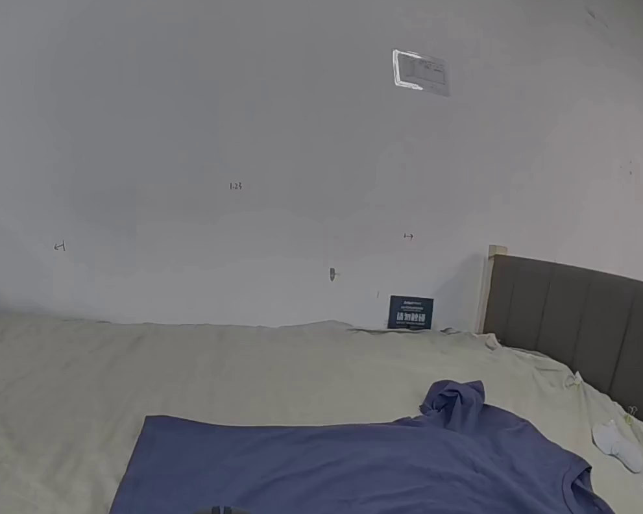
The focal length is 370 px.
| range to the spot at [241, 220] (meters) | 1.21 |
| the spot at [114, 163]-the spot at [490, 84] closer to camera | spot at [114, 163] |
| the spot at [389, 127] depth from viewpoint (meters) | 1.30 |
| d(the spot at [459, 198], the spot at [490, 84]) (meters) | 0.53 |
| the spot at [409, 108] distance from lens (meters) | 1.31 |
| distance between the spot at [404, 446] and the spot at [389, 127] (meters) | 1.10 |
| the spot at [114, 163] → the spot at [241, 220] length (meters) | 0.49 |
